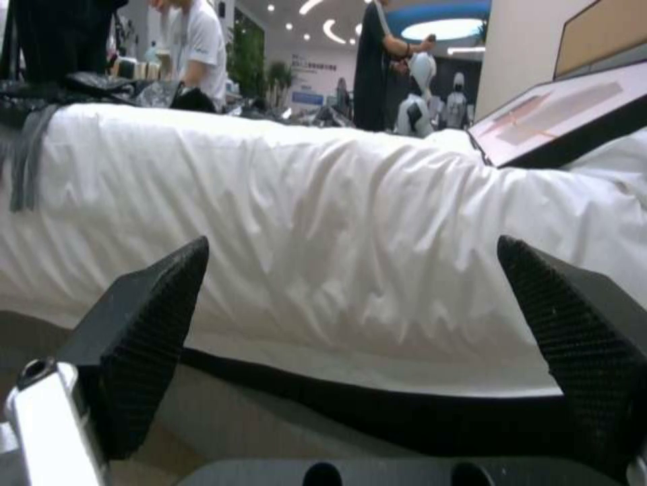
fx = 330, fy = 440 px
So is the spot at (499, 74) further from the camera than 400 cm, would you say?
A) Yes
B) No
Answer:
B
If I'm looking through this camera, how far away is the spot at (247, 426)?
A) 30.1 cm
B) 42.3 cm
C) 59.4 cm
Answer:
C
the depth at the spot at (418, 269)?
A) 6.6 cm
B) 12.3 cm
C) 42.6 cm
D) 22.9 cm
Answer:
C
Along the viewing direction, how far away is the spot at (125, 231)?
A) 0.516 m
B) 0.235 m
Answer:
A
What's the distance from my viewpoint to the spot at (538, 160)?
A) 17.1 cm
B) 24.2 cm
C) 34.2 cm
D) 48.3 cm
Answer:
D
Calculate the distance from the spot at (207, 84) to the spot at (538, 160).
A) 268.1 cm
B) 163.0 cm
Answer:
B
